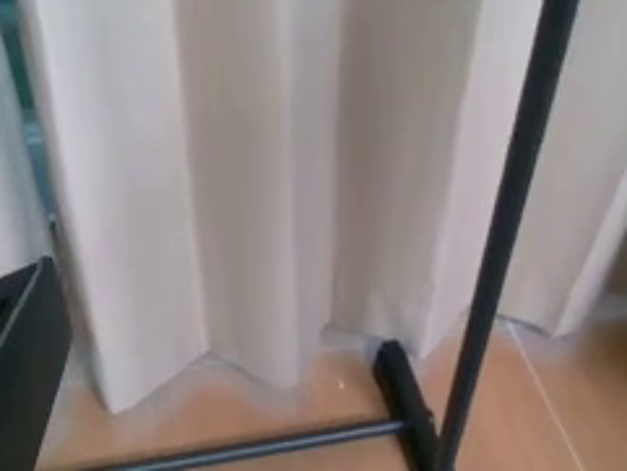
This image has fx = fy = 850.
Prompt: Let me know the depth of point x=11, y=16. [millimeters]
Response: About 685 millimeters from the camera.

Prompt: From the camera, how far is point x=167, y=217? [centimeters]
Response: About 86.2 centimeters from the camera.

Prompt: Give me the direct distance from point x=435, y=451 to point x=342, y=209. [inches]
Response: I'd say 11.5 inches.

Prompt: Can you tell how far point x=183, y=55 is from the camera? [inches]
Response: Close to 30.2 inches.

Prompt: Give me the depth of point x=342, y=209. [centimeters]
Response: Approximately 95.3 centimeters.

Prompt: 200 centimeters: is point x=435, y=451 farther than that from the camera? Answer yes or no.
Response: No

